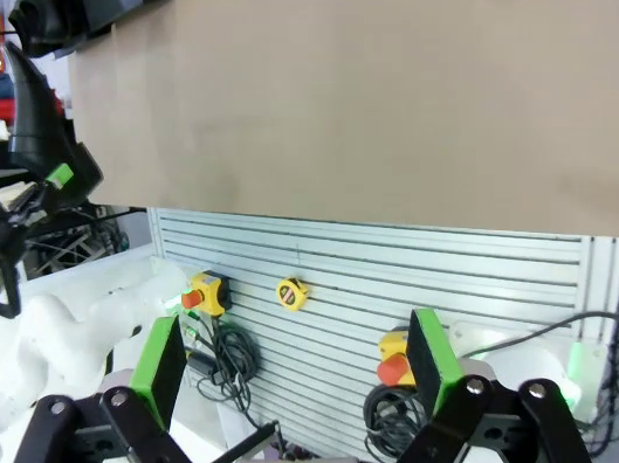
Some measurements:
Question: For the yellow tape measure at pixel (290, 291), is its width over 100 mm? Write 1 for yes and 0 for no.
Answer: 0

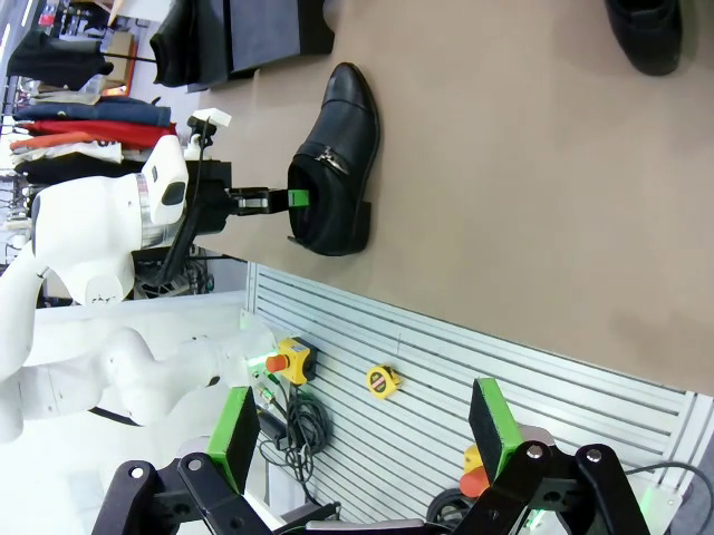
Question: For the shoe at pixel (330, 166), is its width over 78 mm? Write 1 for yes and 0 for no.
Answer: 1

